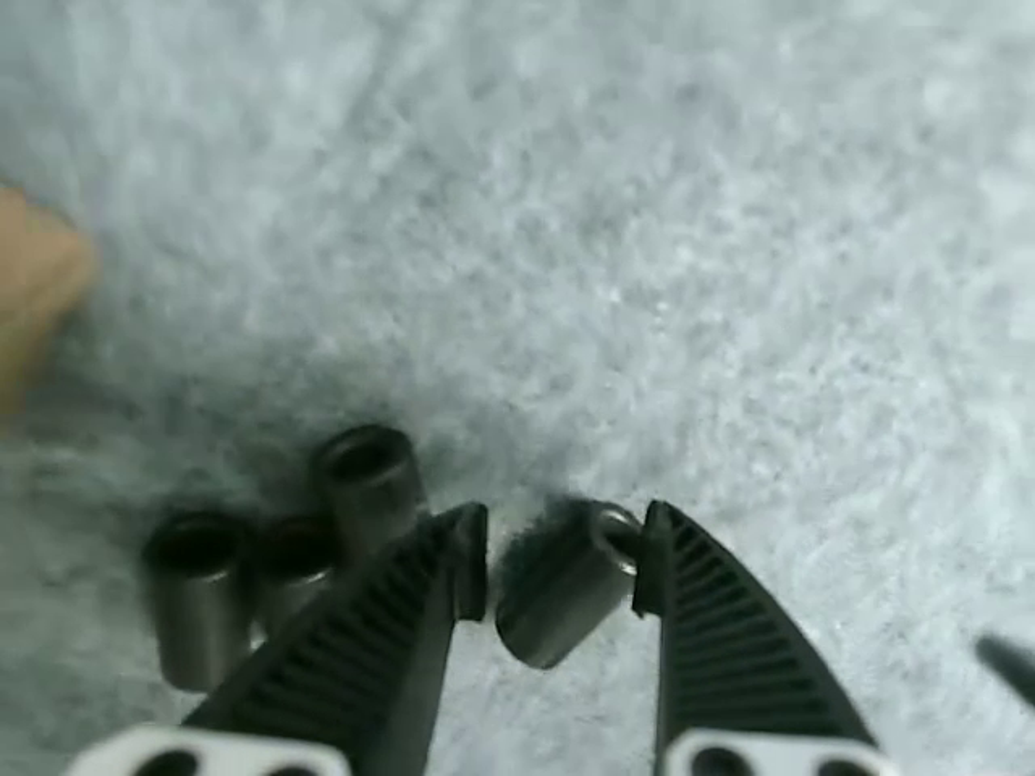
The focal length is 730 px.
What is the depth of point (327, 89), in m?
0.104
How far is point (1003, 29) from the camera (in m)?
0.101
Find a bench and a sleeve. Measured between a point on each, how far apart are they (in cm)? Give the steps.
Bench: at (726, 243), depth ~ 11.7 cm
Sleeve: at (558, 595), depth ~ 15.0 cm
Gap in the image plane ~ 7.1 cm
Depth gap = 15.0 - 11.7 = 3.3 cm
Straight-line distance = sqrt(gap in the image plane**2 + depth gap**2) = sqrt(7.1**2 + 3.3**2) = 7.8 cm
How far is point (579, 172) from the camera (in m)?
0.110
